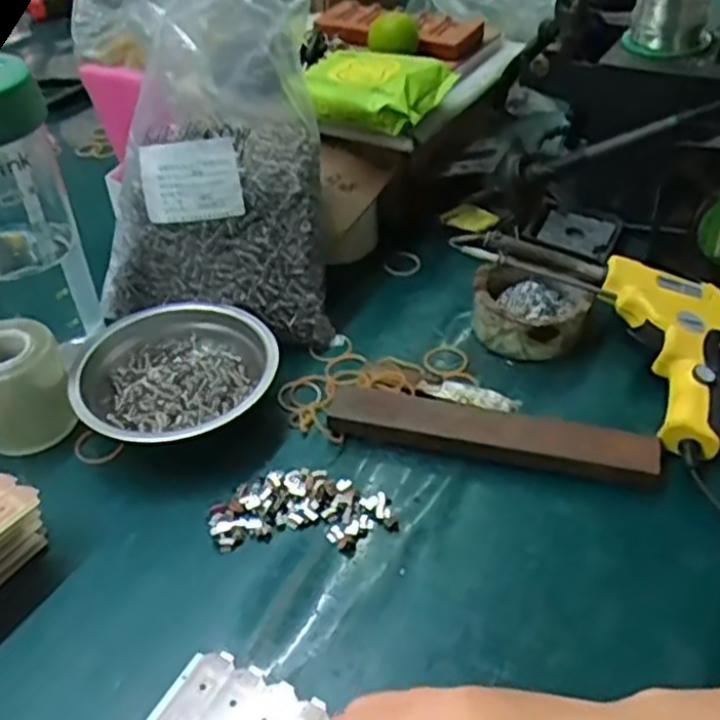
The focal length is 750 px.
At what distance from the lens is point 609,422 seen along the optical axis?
479 mm

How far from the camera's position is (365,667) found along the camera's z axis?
1.165ft

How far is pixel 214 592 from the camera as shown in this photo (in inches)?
15.42

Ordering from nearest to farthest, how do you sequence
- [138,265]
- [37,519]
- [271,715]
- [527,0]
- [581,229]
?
1. [271,715]
2. [37,519]
3. [138,265]
4. [581,229]
5. [527,0]

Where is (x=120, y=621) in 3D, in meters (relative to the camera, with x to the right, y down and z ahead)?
(-0.121, 0.132, 0.377)

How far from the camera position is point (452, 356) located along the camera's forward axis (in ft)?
1.745

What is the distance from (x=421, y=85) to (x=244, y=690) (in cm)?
47.1

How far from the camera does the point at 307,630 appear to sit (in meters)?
0.373

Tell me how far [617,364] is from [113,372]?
1.118ft

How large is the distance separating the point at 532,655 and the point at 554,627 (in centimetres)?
1.9

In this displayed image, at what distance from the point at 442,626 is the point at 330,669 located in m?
0.059

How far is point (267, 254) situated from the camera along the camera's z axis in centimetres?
51.9

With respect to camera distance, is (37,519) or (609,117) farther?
(609,117)

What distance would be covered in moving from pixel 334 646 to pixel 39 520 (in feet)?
0.596

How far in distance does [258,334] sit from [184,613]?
0.631 ft

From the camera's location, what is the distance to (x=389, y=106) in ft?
1.866

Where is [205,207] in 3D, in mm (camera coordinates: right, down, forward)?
(-104, -103, 502)

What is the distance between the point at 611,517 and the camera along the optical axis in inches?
16.27

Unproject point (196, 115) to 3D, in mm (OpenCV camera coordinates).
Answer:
(-118, -177, 539)

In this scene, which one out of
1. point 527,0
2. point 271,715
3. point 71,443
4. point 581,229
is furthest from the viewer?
point 527,0

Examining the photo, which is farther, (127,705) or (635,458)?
(635,458)

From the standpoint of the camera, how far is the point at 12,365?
45.5 cm

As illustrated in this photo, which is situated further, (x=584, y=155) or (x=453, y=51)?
(x=453, y=51)
